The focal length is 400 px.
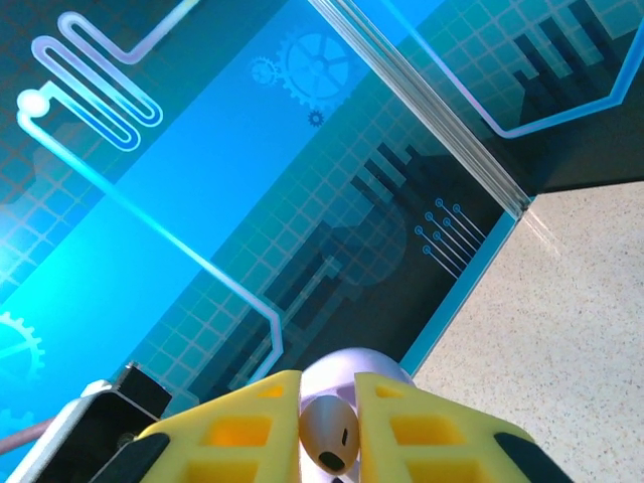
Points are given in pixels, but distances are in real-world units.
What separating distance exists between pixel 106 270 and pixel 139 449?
64.6 centimetres

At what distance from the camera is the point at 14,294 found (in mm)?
582

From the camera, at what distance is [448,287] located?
0.817 meters

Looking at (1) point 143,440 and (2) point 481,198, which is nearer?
(1) point 143,440

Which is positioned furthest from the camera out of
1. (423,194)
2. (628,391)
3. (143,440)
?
(423,194)

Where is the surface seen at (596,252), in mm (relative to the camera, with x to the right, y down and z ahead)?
(405, 10, 578)

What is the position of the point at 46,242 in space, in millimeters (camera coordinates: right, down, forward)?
(-422, -5, 595)

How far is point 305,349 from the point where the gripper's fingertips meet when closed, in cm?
65.2

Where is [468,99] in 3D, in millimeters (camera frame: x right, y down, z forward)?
(266, -269, 719)

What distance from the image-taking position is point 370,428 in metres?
0.065

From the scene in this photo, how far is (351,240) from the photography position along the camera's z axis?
0.750 metres

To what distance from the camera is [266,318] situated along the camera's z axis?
702 mm

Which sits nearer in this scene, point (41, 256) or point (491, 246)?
point (41, 256)

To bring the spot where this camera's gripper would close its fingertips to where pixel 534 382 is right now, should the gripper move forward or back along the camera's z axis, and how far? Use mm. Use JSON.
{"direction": "forward", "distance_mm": 420}

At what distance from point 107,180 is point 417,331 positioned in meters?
0.625

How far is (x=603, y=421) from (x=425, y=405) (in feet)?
1.557

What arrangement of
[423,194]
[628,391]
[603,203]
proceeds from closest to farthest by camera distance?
[628,391]
[603,203]
[423,194]

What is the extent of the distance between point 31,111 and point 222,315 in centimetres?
42.7

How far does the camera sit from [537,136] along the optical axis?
2.227 ft

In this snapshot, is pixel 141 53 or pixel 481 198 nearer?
pixel 141 53

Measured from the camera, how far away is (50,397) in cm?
59.9

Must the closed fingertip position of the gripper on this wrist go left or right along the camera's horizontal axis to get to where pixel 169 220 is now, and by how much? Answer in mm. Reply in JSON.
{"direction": "left", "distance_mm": 256}

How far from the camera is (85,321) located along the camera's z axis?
2.011 feet

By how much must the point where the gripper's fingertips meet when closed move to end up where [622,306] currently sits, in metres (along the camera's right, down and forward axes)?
(0.374, 0.042, 0.397)

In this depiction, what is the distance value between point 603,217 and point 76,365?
0.858 m

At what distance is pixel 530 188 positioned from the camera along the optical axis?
80.0 cm

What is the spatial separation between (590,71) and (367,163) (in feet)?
1.204
